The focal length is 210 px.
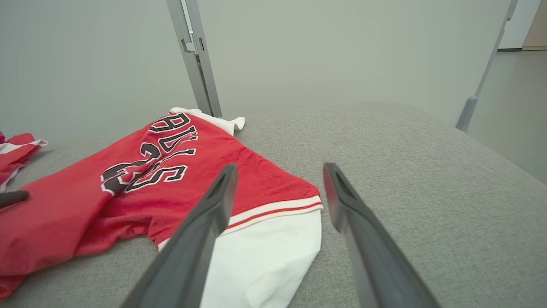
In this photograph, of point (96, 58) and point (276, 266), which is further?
point (96, 58)

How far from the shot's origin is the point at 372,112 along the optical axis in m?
0.440

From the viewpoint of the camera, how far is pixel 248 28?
635 millimetres

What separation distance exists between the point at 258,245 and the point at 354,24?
2.332ft

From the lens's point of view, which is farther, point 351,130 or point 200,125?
point 351,130

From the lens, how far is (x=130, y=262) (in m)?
0.195

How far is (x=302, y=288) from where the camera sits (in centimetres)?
17.3

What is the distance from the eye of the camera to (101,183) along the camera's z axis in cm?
23.8

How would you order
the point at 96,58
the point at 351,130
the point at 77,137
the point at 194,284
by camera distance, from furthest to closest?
the point at 96,58, the point at 77,137, the point at 351,130, the point at 194,284

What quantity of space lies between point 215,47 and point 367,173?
0.604 metres

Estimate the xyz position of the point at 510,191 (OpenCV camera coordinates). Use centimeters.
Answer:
(28.1, 4.5, 24.3)

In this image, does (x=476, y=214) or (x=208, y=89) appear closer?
(x=476, y=214)

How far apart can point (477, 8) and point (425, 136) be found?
657mm

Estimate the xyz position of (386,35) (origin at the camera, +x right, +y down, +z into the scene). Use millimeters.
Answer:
(361, -377, 673)

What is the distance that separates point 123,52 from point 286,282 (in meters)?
0.787

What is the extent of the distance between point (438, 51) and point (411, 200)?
741 millimetres

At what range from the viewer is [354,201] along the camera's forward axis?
0.081 meters

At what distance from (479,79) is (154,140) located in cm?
108.4

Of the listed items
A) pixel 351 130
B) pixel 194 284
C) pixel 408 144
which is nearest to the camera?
pixel 194 284

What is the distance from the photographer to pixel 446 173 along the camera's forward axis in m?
0.268

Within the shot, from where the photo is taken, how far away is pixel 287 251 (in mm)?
192

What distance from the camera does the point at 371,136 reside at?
1.143 ft

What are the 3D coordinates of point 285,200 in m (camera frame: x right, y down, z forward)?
(0.013, 0.050, 0.230)
